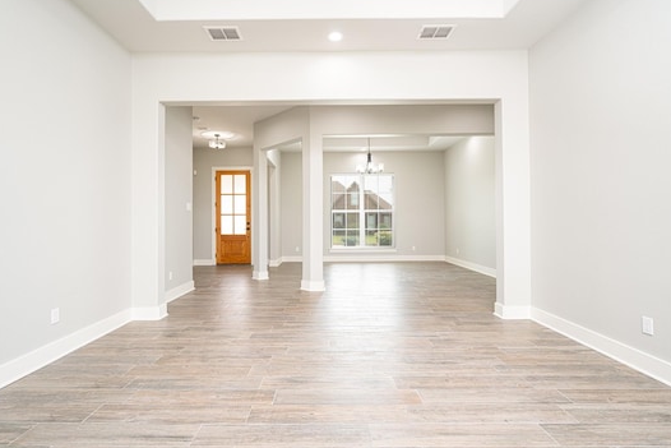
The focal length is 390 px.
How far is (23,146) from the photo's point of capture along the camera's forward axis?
269 centimetres

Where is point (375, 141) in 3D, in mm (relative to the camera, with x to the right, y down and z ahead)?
(954, -1974, 9287)

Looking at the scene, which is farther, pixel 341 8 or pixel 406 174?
pixel 406 174

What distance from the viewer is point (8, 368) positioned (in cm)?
257

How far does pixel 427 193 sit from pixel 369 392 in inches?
337

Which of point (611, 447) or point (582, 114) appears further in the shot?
point (582, 114)

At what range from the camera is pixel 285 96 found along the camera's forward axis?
4188mm

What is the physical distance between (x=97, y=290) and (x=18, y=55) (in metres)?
2.00

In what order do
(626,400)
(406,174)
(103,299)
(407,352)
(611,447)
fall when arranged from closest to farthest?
(611,447) < (626,400) < (407,352) < (103,299) < (406,174)

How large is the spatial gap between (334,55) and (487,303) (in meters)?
3.52

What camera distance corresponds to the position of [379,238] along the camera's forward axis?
34.7 feet

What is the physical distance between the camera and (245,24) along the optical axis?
361 cm

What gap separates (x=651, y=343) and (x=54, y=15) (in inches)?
195

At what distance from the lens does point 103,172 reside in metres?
3.69

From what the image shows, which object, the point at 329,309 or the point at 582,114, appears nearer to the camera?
the point at 582,114

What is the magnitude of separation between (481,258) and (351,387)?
6436 mm

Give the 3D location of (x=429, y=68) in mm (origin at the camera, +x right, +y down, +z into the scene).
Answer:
(1005, -1671, 4177)

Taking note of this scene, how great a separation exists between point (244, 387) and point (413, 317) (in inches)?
90.4

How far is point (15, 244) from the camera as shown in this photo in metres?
2.62

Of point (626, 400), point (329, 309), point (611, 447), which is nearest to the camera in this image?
point (611, 447)

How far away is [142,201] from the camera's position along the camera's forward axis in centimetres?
422

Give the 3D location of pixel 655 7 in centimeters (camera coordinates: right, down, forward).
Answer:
(211, -143, 257)

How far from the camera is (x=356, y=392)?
242cm
